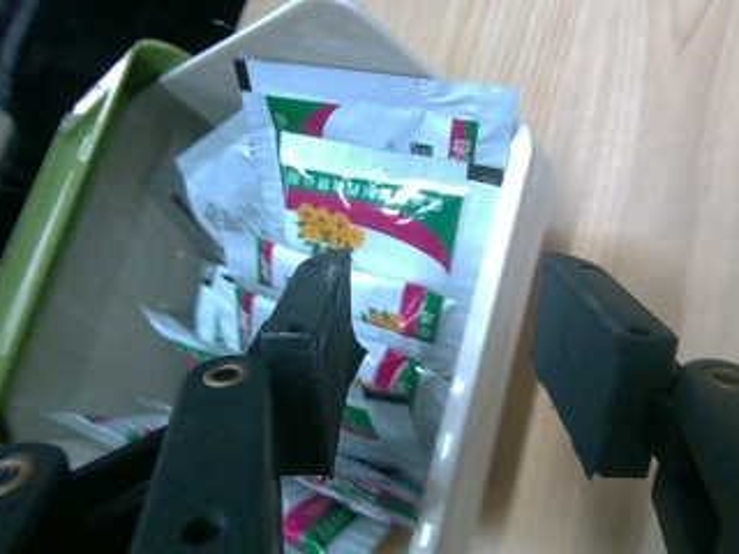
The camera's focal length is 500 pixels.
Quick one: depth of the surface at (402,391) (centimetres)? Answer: 13.2 cm
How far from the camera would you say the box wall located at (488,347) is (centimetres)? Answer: 12.1 cm
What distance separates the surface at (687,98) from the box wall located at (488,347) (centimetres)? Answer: 11.4 cm
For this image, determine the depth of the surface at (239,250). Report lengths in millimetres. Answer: 198 mm
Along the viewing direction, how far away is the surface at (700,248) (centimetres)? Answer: 14.1 cm
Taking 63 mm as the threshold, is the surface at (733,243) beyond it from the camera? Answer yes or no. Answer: yes
